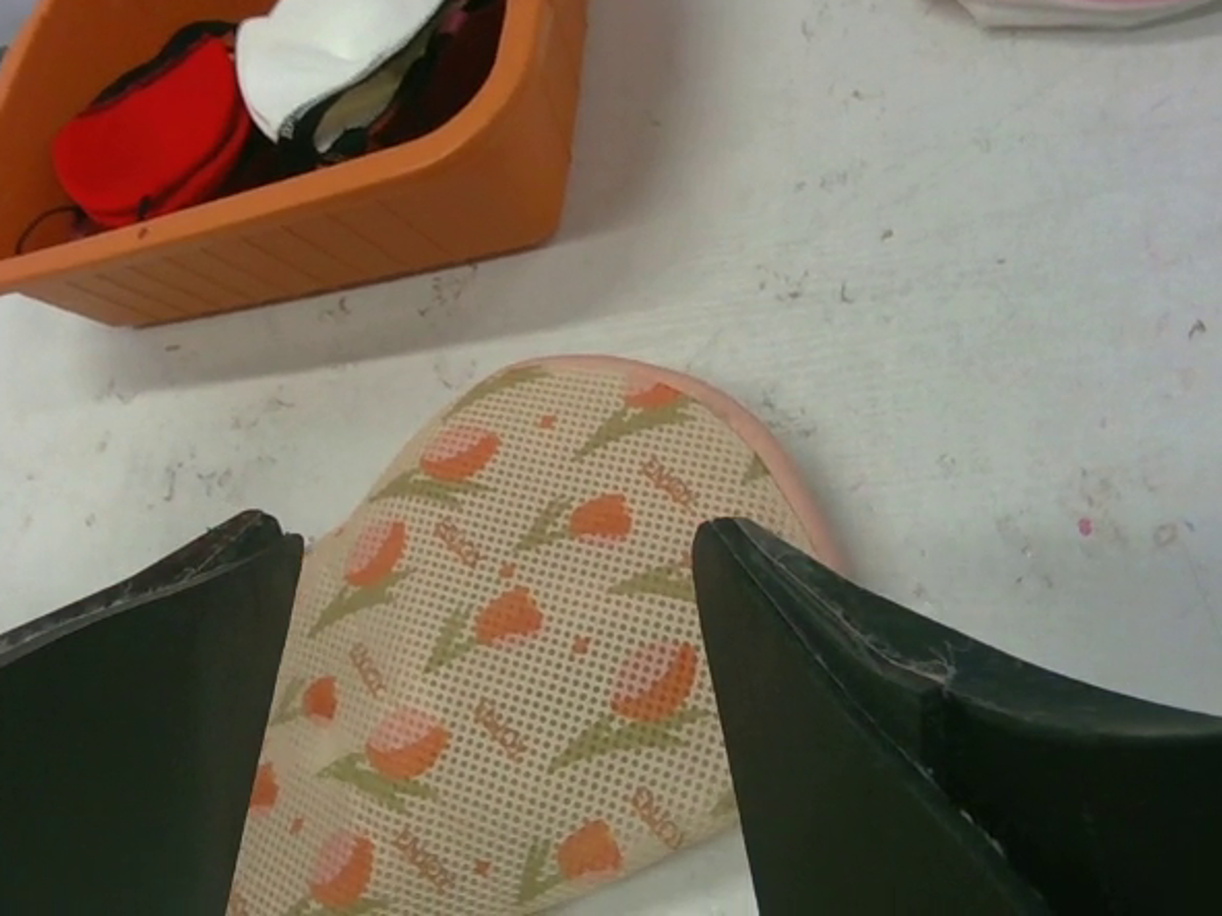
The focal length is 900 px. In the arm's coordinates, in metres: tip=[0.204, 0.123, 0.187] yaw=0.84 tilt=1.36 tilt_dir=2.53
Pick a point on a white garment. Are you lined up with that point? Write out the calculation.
White garment: at (331, 38)
Where the gripper would land if it went straight down: (764, 697)
Error right in the image: about -0.165 m
Error up in the image: about 0.331 m
Image right, in the arm's axes = (cos(yaw), sin(yaw)) = (cos(0.84), sin(0.84)) = (0.667, 0.745)
Image up, in the arm's axes = (-sin(yaw), cos(yaw)) = (-0.745, 0.667)
Move = error right * image right + error up * image up = -0.165 * (0.667, 0.745) + 0.331 * (-0.745, 0.667) = (-0.357, 0.098) m
New position = tip + move = (0.204, 0.123) + (-0.357, 0.098) = (-0.153, 0.221) m
Distance to move = sqrt((-0.357)^2 + 0.098^2) = 0.370 m
Lined up (within 0.02 m)? 0.370 >= 0.02, so no
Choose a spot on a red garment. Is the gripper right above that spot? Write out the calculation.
Red garment: at (145, 143)
Where the gripper would land if it went straight down: (764, 697)
Error right in the image: about -0.286 m
Error up in the image: about 0.307 m
Image right, in the arm's axes = (cos(yaw), sin(yaw)) = (cos(0.84), sin(0.84)) = (0.667, 0.745)
Image up, in the arm's axes = (-sin(yaw), cos(yaw)) = (-0.745, 0.667)
Move = error right * image right + error up * image up = -0.286 * (0.667, 0.745) + 0.307 * (-0.745, 0.667) = (-0.419, -0.008) m
New position = tip + move = (0.204, 0.123) + (-0.419, -0.008) = (-0.215, 0.115) m
Distance to move = sqrt((-0.419)^2 + (-0.008)^2) = 0.419 m
Lined up (within 0.02 m)? 0.419 >= 0.02, so no
